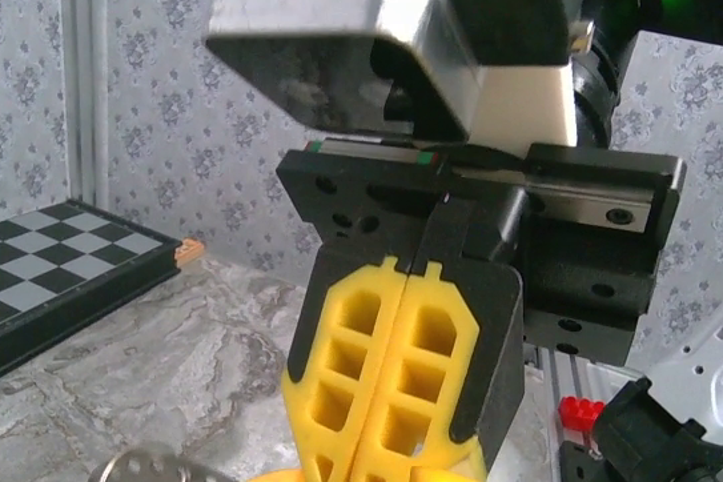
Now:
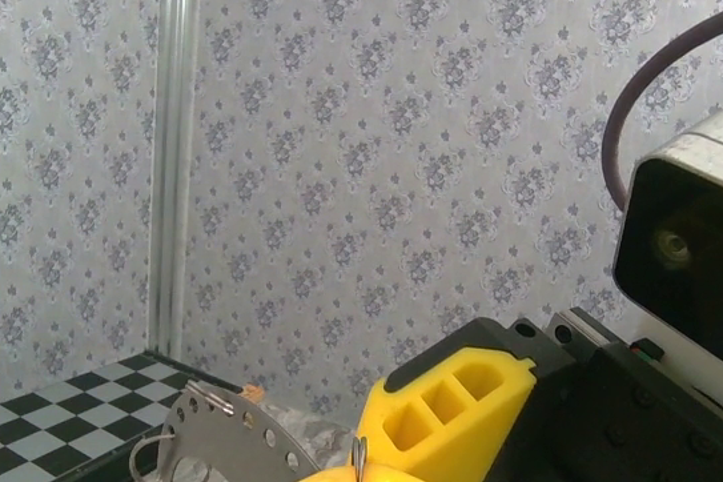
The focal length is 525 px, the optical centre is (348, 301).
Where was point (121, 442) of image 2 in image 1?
[53, 295]
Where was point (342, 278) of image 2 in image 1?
[289, 127]
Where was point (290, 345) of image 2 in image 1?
[231, 198]
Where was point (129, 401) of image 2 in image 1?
[57, 252]
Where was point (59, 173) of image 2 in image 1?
out of view
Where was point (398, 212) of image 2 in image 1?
hidden
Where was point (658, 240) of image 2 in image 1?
moved
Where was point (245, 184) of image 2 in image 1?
[176, 6]
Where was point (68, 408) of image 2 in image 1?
out of view
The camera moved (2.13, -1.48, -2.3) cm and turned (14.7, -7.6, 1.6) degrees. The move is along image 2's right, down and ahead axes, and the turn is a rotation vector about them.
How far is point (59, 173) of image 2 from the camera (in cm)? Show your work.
In image 1: out of view, so can't triangulate
Estimated depth ≈ 66.9 cm
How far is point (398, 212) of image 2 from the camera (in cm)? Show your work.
In image 1: hidden, so can't triangulate
Estimated depth ≈ 72.3 cm
